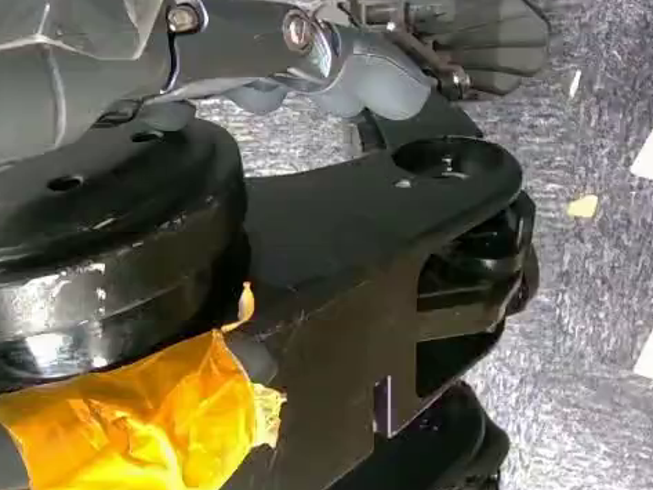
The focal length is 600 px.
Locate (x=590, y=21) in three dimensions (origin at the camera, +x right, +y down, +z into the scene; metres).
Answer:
(0.166, -0.142, 0.406)

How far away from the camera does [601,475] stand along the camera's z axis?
0.58 meters

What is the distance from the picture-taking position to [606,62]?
0.41 metres

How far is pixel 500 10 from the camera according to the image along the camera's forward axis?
0.41 metres

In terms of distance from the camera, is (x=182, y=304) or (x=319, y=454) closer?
(x=182, y=304)

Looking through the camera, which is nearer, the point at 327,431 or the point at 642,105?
the point at 327,431

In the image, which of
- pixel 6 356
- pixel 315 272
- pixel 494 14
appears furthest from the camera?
pixel 494 14

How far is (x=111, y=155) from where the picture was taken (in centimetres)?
12.6

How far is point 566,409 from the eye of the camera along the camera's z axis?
56.0 centimetres

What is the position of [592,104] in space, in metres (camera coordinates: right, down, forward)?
(0.179, -0.094, 0.428)

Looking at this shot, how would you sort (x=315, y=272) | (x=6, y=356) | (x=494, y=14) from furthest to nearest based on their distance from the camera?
(x=494, y=14)
(x=315, y=272)
(x=6, y=356)

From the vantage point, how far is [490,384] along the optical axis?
1.884ft

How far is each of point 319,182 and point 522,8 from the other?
11.06 inches

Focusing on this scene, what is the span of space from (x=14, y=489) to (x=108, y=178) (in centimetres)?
6.2

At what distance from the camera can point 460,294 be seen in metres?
0.19

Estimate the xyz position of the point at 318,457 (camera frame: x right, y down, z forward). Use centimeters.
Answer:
(-0.3, 6.0, 16.5)

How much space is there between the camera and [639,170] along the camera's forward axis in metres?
0.44

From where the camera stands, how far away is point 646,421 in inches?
21.11

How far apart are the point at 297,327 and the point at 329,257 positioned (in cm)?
2.2

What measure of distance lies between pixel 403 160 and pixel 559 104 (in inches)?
10.50

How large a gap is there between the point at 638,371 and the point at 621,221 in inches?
5.57

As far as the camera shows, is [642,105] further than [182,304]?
Yes

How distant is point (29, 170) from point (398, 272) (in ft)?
0.31
